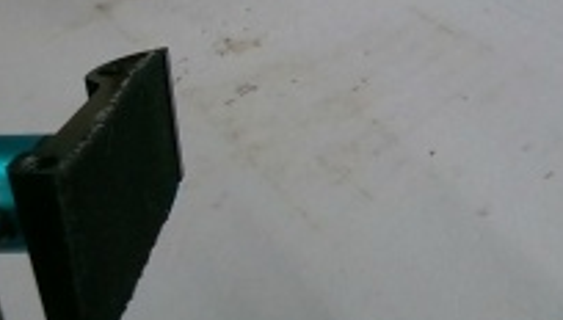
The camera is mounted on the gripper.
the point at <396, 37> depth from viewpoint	28 cm
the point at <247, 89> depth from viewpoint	26 cm
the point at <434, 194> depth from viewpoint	22 cm
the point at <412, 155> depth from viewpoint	23 cm
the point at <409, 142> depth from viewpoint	23 cm
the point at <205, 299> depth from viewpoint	20 cm
